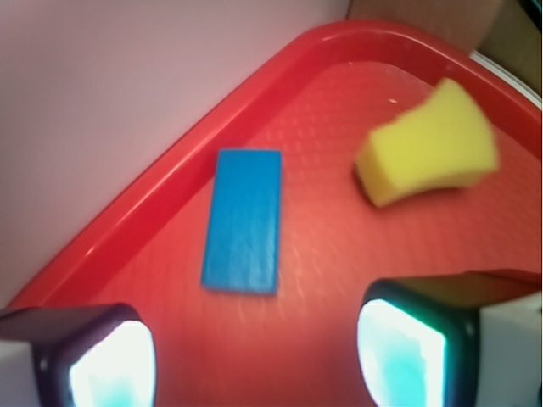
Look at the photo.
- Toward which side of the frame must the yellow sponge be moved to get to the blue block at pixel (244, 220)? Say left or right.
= left
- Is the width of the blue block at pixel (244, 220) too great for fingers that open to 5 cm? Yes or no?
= no
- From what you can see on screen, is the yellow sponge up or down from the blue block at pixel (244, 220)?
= up
